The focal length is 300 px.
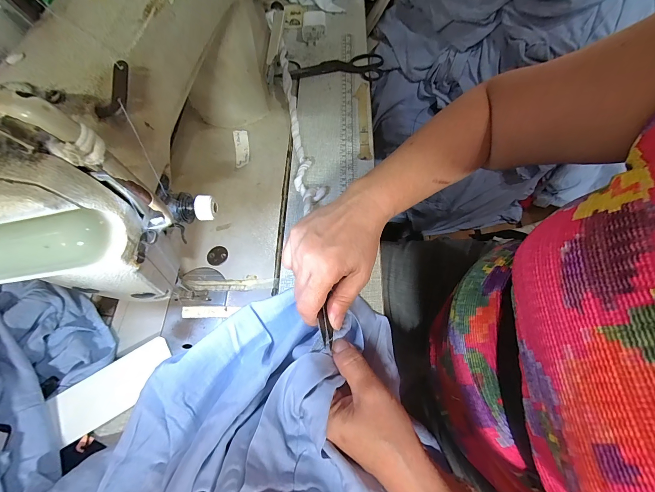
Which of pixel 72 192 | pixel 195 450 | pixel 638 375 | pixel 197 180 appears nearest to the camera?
pixel 72 192

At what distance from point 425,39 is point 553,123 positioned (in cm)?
37.5

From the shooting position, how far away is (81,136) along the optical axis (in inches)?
4.98

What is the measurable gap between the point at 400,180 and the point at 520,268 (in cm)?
13.0

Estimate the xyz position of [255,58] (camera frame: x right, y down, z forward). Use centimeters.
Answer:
(-9.5, -24.5, 38.7)

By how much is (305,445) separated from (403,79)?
0.58m

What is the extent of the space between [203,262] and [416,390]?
1.227ft

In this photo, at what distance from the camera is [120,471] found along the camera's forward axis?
23.3 centimetres

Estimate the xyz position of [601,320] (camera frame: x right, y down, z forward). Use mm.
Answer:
(178, 49, 193)

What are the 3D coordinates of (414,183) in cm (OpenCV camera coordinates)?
(8.4, -6.0, 28.6)

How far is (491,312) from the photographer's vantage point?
0.31 meters

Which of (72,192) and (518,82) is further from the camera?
(518,82)

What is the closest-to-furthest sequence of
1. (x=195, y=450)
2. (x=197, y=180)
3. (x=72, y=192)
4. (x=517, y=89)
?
(x=72, y=192), (x=195, y=450), (x=517, y=89), (x=197, y=180)

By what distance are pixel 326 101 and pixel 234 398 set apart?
16.43 inches

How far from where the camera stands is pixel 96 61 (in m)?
0.17

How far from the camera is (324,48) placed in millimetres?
512

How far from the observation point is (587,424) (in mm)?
190

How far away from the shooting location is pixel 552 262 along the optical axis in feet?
0.75

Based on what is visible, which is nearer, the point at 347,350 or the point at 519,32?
the point at 347,350

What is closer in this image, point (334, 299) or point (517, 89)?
point (334, 299)

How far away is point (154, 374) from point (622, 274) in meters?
0.35

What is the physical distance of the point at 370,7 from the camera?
0.63 metres

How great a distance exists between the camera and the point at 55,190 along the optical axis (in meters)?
0.14
